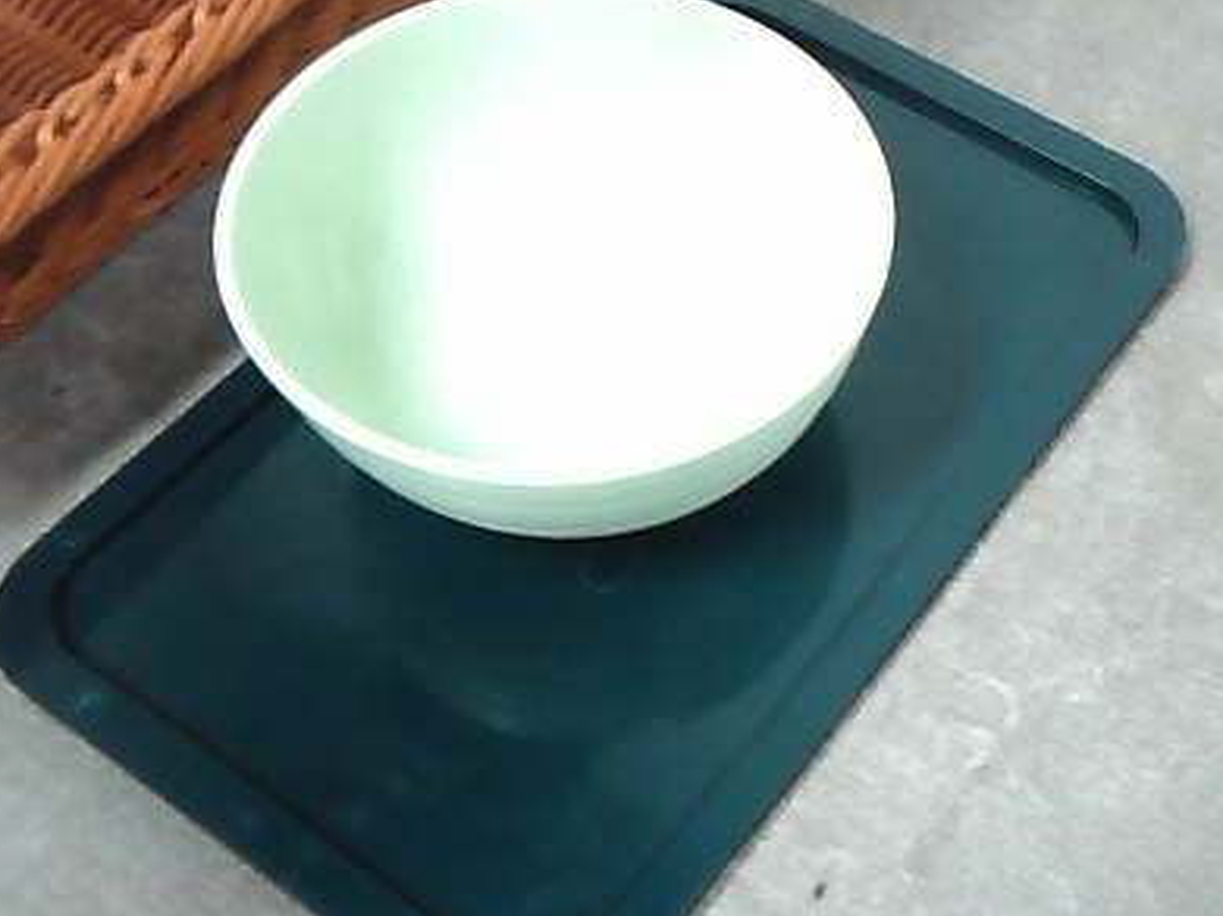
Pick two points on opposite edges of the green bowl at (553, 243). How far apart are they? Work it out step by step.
True span ≈ 12.9 cm
Edge pixels: (271, 104), (832, 384)
Apparent span = √((832 - 271)² + (384 - 104)²) = 627 px
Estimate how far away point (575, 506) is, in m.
0.263
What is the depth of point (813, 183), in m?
0.306
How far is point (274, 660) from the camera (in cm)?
30.1
